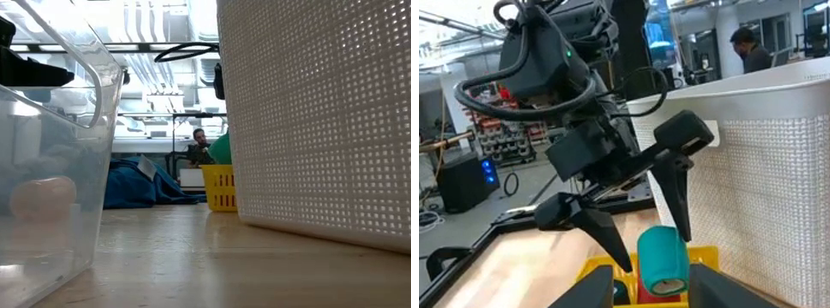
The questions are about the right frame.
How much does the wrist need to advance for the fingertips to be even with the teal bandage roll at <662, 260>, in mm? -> 216 millimetres.
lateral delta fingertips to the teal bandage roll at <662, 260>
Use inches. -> Right by 1.2 inches.
